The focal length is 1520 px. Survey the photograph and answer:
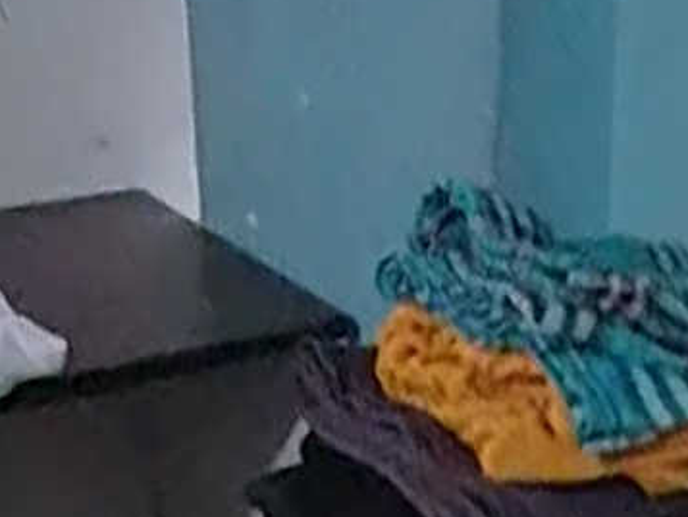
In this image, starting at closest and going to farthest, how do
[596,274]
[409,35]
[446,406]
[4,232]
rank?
1. [596,274]
2. [446,406]
3. [4,232]
4. [409,35]

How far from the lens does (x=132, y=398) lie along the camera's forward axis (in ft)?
2.881

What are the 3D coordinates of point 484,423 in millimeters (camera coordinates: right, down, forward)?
(55, 64, 590)

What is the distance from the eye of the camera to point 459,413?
60.7 centimetres

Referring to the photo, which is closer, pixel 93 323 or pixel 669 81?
pixel 669 81

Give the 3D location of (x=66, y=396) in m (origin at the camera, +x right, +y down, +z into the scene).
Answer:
(-0.155, 0.077, 0.853)

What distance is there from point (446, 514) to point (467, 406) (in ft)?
0.166

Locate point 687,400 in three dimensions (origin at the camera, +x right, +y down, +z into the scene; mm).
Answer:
(127, 52, 557)

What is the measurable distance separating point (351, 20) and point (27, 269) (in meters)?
0.306

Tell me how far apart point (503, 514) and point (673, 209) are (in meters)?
0.340

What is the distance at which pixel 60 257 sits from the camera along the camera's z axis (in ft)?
3.679

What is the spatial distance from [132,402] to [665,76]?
1.160 feet

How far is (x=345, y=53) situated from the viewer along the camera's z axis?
48.20 inches

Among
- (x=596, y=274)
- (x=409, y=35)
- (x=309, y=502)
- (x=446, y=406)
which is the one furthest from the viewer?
(x=409, y=35)

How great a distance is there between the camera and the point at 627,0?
82.0 centimetres

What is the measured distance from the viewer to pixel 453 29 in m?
1.237

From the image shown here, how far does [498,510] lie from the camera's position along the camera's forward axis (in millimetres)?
569

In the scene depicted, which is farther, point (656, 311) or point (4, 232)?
point (4, 232)

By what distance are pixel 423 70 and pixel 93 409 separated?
48.5 cm

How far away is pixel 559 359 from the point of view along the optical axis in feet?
1.827

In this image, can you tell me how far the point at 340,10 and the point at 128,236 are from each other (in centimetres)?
23.3

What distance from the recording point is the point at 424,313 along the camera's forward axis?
2.112ft

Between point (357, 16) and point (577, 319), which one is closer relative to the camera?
point (577, 319)
